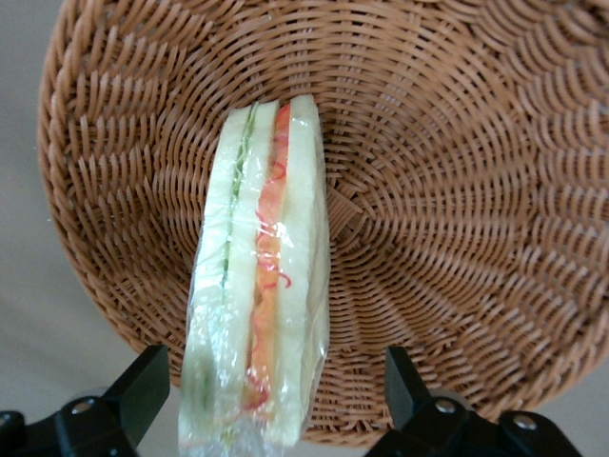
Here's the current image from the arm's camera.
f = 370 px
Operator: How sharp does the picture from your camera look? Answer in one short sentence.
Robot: The picture looks slightly soft, but the main objects are still easy to make out.
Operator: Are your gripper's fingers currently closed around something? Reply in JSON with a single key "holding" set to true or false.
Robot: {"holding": false}
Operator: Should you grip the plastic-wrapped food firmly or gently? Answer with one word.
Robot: Gently
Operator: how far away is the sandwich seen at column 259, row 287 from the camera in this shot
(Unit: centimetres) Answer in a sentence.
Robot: Relative to the camera, the sandwich seen at column 259, row 287 sits at a depth of 15 cm.
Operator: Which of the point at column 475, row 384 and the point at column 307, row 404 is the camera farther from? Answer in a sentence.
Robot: Of the pair the point at column 475, row 384 and the point at column 307, row 404, the one farther out is the point at column 475, row 384.
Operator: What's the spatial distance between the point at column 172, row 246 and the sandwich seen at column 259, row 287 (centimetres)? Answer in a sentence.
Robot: The direct distance between the point at column 172, row 246 and the sandwich seen at column 259, row 287 works out to 12 cm.
